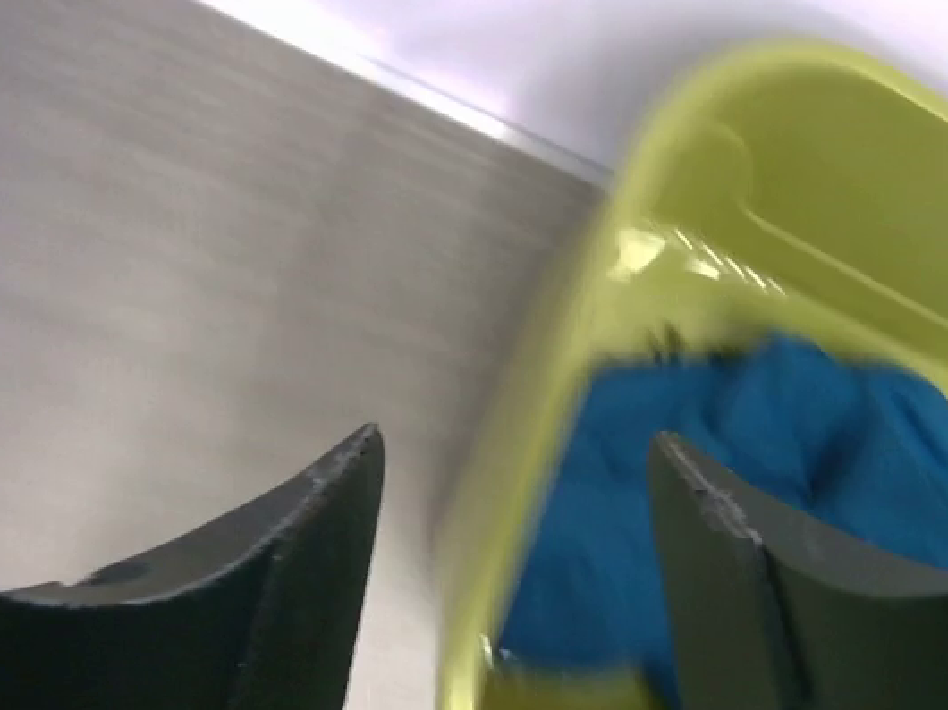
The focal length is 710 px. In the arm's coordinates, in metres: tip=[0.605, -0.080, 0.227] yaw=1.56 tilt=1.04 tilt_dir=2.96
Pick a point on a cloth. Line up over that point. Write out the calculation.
Cloth: pixel (859, 446)
Spot straight below the gripper: (405, 448)
Offset right in the picture: about 0.209 m
Offset up in the picture: about 0.002 m
Picture right, in the arm's axes = (cos(yaw), sin(yaw)) = (cos(1.56), sin(1.56)) = (0.011, 1.000)
Picture up, in the arm's axes = (-sin(yaw), cos(yaw)) = (-1.000, 0.011)
Move = offset right * picture right + offset up * picture up = 0.209 * (0.011, 1.000) + 0.002 * (-1.000, 0.011) = (0.000, 0.209) m
Goal = tip + move = (0.605, -0.080) + (0.000, 0.209) = (0.605, 0.129) m
Length of the move = sqrt(0.000^2 + 0.209^2) = 0.209 m
Lined up already (within 0.02 m)? 0.209 >= 0.02, so no
